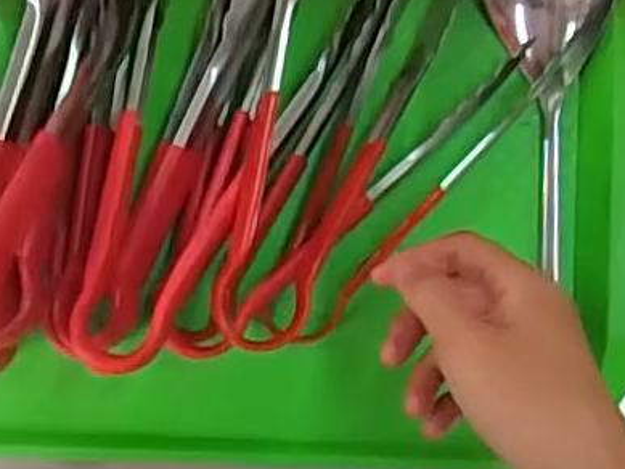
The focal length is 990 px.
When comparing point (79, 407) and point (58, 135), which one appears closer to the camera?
point (58, 135)

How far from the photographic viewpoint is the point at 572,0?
1.568 ft

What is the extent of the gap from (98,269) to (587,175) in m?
0.244

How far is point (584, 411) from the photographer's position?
360mm

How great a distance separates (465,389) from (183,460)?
8.06 inches

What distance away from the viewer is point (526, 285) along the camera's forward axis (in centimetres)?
39.7

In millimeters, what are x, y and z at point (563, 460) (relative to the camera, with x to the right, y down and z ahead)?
(90, 81, 351)

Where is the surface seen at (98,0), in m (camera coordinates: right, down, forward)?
(-0.103, -0.113, 0.488)

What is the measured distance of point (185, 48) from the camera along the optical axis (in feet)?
1.692

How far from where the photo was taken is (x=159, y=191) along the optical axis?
1.560ft

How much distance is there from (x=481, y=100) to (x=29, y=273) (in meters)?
0.228

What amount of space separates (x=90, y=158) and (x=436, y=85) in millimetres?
178

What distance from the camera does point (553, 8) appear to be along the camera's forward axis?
0.483 m

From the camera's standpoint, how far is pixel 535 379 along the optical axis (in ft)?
1.198

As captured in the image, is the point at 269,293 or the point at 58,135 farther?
the point at 269,293

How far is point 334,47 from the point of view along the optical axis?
0.485 meters

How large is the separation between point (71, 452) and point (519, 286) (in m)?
0.258

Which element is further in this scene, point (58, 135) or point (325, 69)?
point (325, 69)

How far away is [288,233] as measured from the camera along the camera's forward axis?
50.5 cm

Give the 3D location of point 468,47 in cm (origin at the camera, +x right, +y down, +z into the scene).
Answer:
(8.0, -9.6, 50.7)

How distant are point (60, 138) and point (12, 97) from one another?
0.107ft
